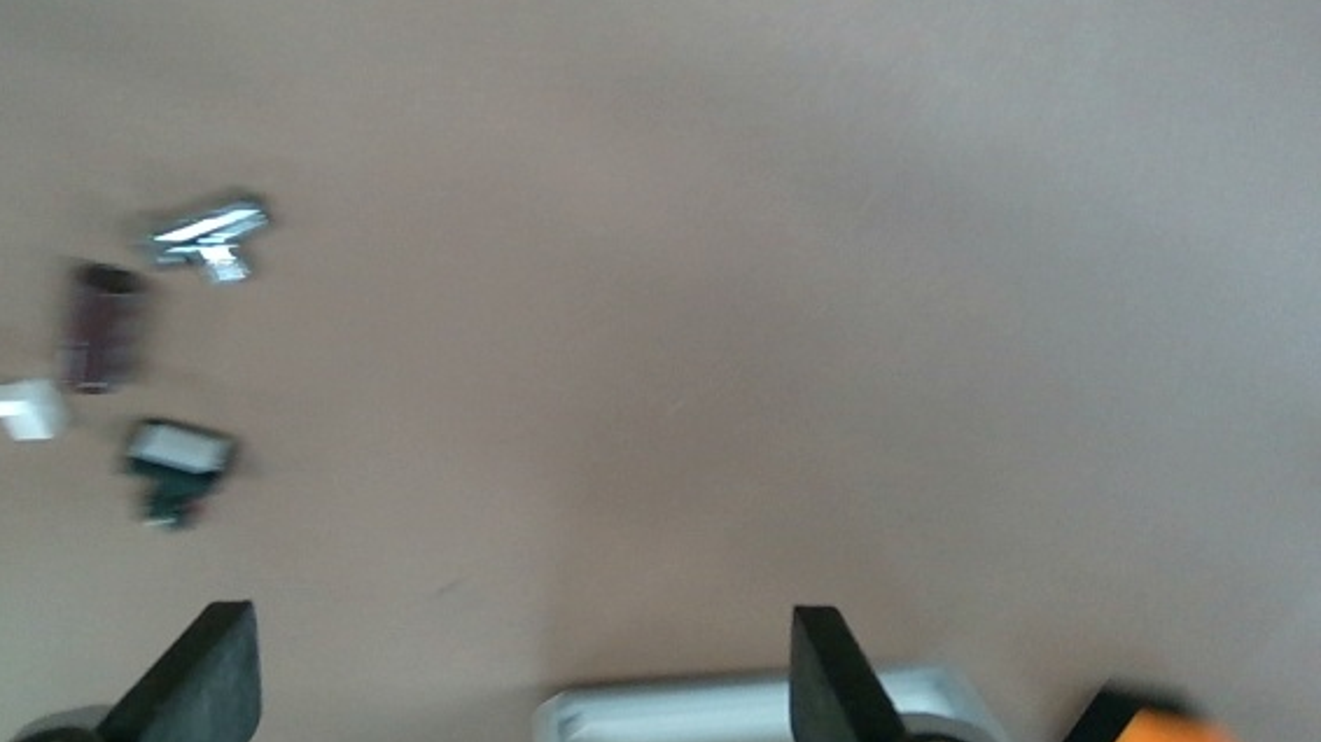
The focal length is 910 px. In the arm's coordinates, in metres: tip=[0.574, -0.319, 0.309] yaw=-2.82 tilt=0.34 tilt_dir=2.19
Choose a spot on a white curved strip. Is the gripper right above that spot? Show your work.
White curved strip: at (31, 409)
Where the gripper would land: (493, 187)
Error right in the picture ≈ -0.244 m
Error up in the picture ≈ -0.102 m
Picture right, in the arm's axes = (cos(yaw), sin(yaw)) = (cos(-2.82), sin(-2.82)) = (-0.949, -0.316)
Picture up, in the arm's axes = (-sin(yaw), cos(yaw)) = (0.316, -0.949)
Move = error right × picture right + error up × picture up = -0.244 × (-0.949, -0.316) + (-0.102) × (0.316, -0.949) = (0.199, 0.174) m
Goal = tip + move = (0.574, -0.319) + (0.199, 0.174) = (0.773, -0.145) m
Distance to move = √(0.199² + 0.174²) = 0.264 m
Lined up (within 0.02 m)? 0.264 ≥ 0.02, so no
